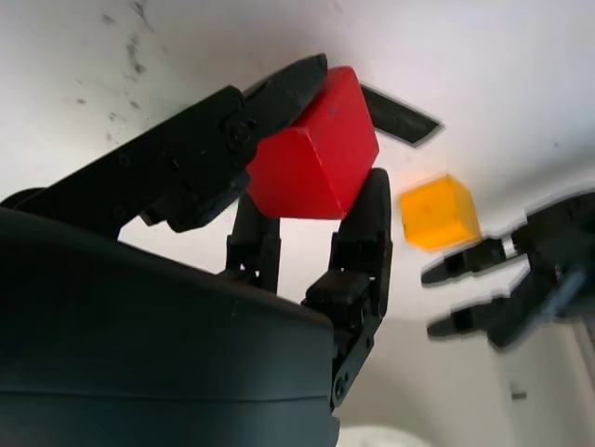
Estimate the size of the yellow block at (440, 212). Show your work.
Real size ~ 6.0 cm
Endpoints: (403, 222), (473, 204)
Size in the image = sqrt((473 - 403)**2 + (222 - 204)**2) = 72 px
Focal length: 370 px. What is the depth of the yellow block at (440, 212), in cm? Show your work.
Depth = focal length * real size / size in the image = 370 * 6.0 / 72 = 30.8 cm
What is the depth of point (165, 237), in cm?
40.0
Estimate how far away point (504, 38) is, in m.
0.179
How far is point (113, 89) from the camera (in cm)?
20.2
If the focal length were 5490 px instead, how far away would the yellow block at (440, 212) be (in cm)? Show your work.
Depth = focal length * real size / size in the image = 5490 * 6.0 / 72 = 457.5 cm
